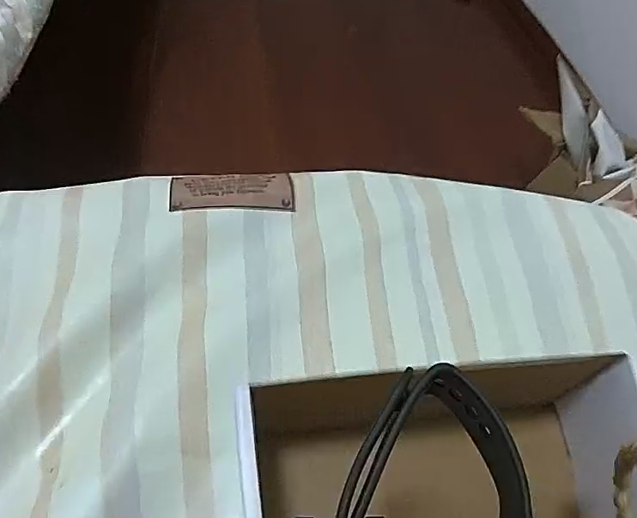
Input: Depth estimate for the table at pixel (3, 429), please. Tell me briefly.
Output: 22 cm, roughly.
Input: How far does the camera sit from pixel (470, 447)? Tell me briefly.
Output: Close to 25 cm.
Input: Estimate the camera's range to pixel (275, 239). Tell me briefly.
Output: About 30 cm.
Input: What's the distance from my viewpoint to pixel (299, 74)? Tell me briefly.
Output: Maybe 111 cm.
